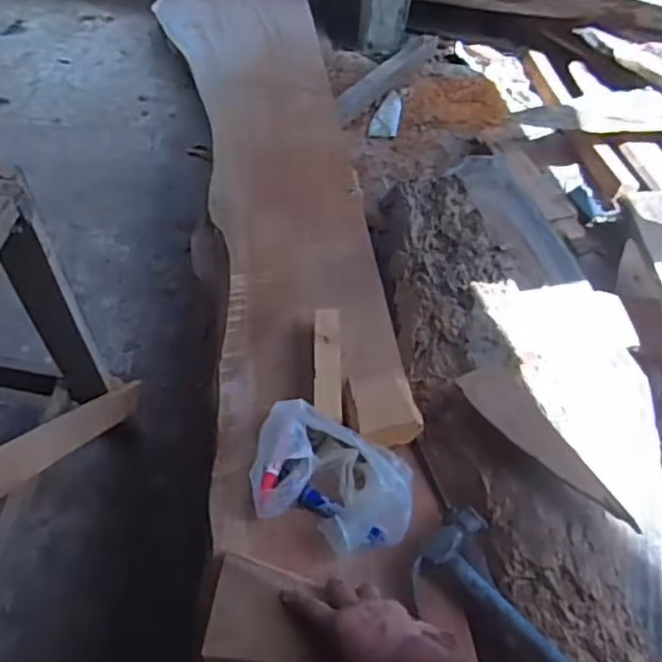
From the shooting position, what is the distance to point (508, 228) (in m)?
1.353

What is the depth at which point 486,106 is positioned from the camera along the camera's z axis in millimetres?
1890

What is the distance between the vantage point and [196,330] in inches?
52.45

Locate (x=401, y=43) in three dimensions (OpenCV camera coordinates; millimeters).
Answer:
(225, -920, 2121)

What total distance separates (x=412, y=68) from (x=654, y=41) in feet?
2.710

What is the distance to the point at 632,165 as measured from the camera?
171.5cm

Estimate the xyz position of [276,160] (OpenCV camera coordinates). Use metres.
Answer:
(-0.120, -0.377, 1.463)

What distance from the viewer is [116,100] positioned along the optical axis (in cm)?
182.7

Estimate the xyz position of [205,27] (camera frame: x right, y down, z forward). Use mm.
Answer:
(-353, -858, 1870)

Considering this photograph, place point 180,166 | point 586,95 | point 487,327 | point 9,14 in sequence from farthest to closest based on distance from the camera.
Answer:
point 9,14 > point 586,95 > point 180,166 > point 487,327

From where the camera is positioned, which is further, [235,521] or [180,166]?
[180,166]

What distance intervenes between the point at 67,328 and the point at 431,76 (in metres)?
1.521

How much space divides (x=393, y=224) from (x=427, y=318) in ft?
1.120

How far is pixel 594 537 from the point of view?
732 millimetres

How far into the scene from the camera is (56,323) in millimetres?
897

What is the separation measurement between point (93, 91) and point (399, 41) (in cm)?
95.5

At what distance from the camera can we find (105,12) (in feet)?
6.931

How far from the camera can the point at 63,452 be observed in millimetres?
874

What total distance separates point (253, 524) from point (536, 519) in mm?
325

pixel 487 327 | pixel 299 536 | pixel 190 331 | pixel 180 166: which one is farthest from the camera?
pixel 180 166

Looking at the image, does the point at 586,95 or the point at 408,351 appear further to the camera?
the point at 586,95

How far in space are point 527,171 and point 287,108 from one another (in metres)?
0.636

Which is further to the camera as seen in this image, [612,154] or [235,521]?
[612,154]
